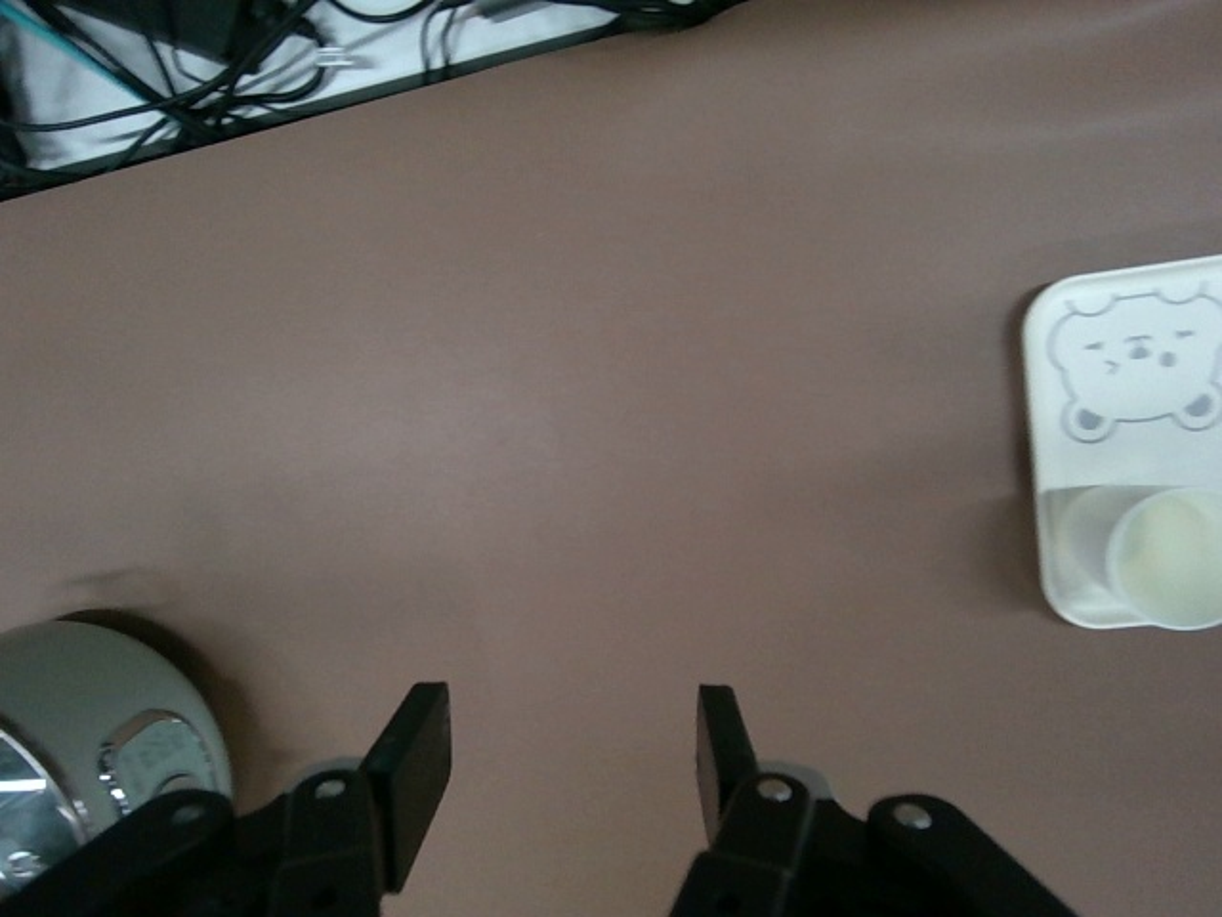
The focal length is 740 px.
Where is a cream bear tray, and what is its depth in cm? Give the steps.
Pixel: (1121, 344)
Opposite edges: (1122, 270), (1122, 625)
Size in the image = 625 - 270 = 355 px
Actual size ≈ 22.1 cm
Distance = focal length · actual size / size in the image = 740 · 22.1 / 355 = 46.1 cm
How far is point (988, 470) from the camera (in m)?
0.474
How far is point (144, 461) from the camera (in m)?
0.559
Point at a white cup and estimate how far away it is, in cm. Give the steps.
Pixel: (1148, 543)
Opposite edges: (1139, 488), (1139, 616)
Size in the image = 616 - 488 = 128 px
Actual size ≈ 7.0 cm
Distance = focal length · actual size / size in the image = 740 · 7.0 / 128 = 40.5 cm
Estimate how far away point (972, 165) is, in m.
0.456
